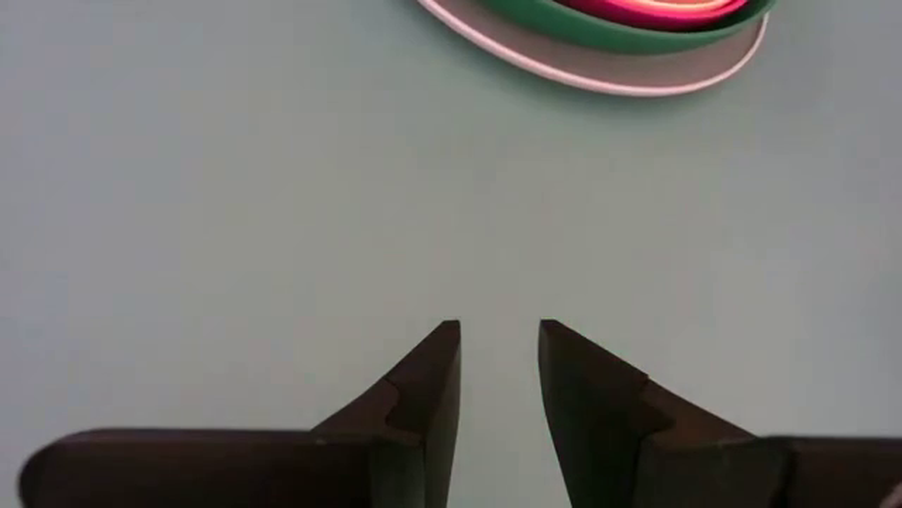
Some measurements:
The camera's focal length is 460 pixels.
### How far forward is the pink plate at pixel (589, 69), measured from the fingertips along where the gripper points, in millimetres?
~139 millimetres

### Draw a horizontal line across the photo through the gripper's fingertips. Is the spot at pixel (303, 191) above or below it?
above

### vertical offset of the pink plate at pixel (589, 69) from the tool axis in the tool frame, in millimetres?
up by 66 millimetres

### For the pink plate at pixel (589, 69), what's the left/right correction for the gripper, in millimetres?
right by 54 millimetres

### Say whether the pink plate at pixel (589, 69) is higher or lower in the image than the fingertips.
higher

